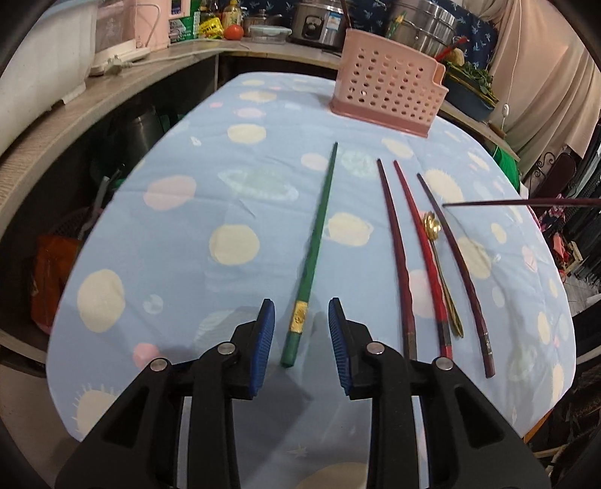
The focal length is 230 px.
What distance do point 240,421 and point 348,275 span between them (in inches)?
4.63

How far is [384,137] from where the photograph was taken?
0.982ft

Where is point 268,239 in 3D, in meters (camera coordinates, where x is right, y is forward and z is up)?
(-0.023, 0.164, 0.003)

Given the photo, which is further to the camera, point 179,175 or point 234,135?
point 234,135

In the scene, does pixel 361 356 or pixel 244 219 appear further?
pixel 244 219

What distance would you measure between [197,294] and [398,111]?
1.229 feet

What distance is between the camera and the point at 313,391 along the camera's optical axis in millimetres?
110

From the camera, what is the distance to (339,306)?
0.367 feet

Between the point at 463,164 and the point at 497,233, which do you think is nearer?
the point at 497,233

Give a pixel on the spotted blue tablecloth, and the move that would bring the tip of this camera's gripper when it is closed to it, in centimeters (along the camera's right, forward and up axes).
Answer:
(233, 187), offset (-5.8, 5.7, 8.3)

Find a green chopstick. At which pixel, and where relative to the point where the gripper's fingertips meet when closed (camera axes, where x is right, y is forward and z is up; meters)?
(319, 214), offset (0.015, 0.055, 0.058)

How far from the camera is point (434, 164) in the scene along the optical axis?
28.4 cm

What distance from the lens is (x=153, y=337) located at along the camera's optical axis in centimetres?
11.0

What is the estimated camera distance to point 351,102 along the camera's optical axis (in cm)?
30.4

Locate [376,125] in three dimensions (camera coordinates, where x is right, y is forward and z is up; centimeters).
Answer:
(12.1, 32.2, 19.1)

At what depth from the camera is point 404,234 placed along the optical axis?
0.622 ft

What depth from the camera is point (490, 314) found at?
155 mm

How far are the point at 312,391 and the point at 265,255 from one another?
9.2 cm

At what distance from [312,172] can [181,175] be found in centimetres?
12.6

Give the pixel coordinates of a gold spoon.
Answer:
(431, 225)
